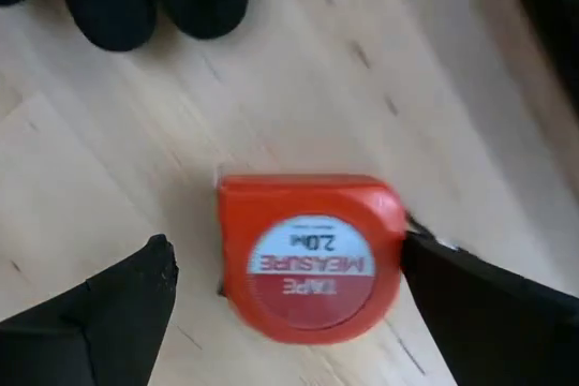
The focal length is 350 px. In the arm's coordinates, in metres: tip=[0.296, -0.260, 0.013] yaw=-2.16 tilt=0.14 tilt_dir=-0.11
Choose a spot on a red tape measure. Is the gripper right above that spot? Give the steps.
Red tape measure: pixel (311, 261)
Spot straight below the gripper: (297, 250)
Gap right in the image: about 0.005 m
Gap up in the image: about -0.004 m
Image right, in the arm's axes = (cos(yaw), sin(yaw)) = (cos(-2.16), sin(-2.16)) = (-0.556, -0.831)
Image up, in the arm's axes = (-sin(yaw), cos(yaw)) = (0.831, -0.556)
Move = gap right * image right + gap up * image up = 0.005 * (-0.556, -0.831) + (-0.004) * (0.831, -0.556) = (-0.006, -0.002) m
Target = tip + move = (0.296, -0.260) + (-0.006, -0.002) = (0.290, -0.262) m
Distance to move = sqrt((-0.006)^2 + (-0.002)^2) = 0.006 m
Lined up (within 0.02 m)? 0.006 < 0.02, so yes
